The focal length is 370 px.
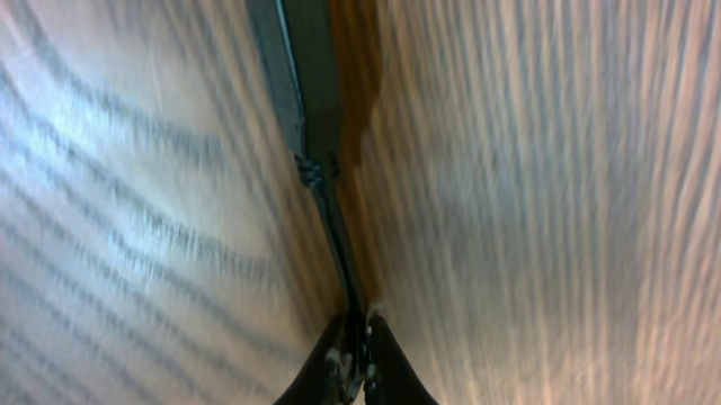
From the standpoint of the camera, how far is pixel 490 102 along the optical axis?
0.078m

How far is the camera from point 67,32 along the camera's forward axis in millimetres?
65

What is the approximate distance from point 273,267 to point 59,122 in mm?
52

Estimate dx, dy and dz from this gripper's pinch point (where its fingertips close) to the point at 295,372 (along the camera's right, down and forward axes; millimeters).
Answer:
(-17, 12, 4)

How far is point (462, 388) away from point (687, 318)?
0.070m

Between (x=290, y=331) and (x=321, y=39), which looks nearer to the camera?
(x=321, y=39)

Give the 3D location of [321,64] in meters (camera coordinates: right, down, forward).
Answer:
(-0.008, -0.027, 0.070)

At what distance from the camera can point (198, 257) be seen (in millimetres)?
84

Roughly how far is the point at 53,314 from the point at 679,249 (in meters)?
0.160

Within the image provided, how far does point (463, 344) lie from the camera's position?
102 millimetres

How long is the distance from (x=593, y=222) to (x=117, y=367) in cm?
12.6

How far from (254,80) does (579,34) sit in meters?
0.067

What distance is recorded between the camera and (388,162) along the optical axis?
81 millimetres

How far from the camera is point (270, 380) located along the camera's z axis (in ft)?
0.324

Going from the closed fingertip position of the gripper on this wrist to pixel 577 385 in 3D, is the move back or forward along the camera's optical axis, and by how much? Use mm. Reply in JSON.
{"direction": "forward", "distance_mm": 18}

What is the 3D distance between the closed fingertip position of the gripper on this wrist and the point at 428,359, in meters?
0.023

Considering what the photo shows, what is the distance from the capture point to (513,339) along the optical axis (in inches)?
4.06

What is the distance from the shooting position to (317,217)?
8.3cm

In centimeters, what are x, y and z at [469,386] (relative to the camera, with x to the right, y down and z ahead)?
(3.2, 5.4, 10.8)

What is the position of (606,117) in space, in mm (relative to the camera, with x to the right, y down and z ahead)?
(56, -20, 83)

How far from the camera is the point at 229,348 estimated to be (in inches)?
3.68

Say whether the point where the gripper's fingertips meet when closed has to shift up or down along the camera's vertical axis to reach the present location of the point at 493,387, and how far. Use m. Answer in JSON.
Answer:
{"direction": "down", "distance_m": 0.022}

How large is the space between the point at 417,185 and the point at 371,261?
22 millimetres

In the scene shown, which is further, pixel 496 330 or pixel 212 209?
pixel 496 330

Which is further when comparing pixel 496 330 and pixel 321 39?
pixel 496 330
